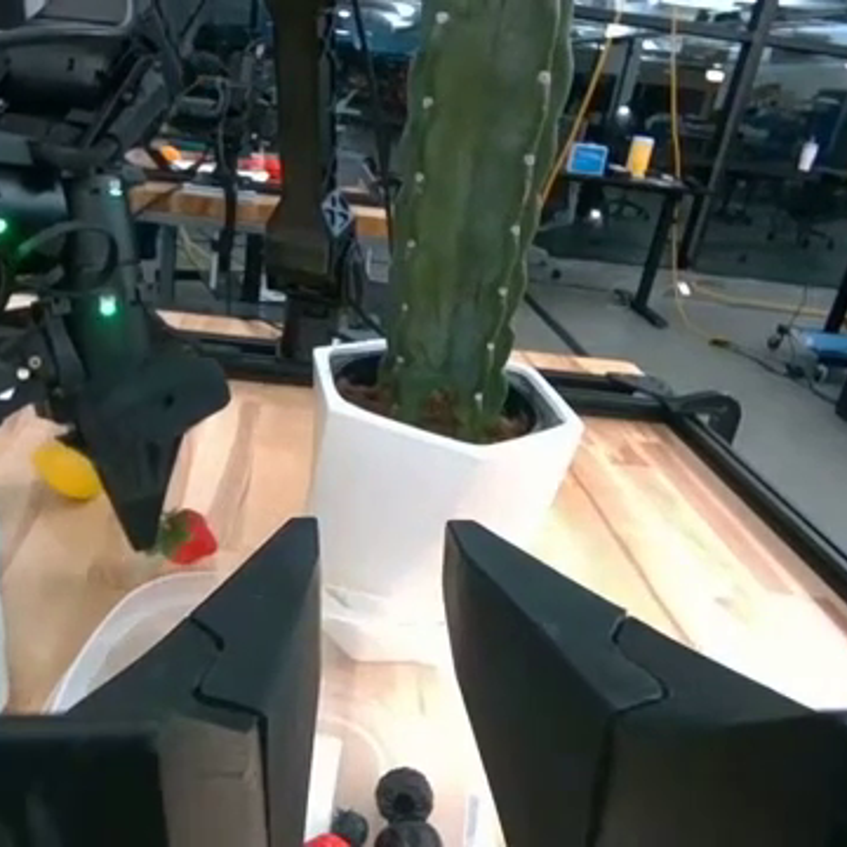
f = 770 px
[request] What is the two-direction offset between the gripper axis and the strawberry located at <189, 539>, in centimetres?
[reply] 9.1 centimetres left and 16.5 centimetres down
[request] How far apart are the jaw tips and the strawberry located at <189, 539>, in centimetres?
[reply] Approx. 35.2 centimetres
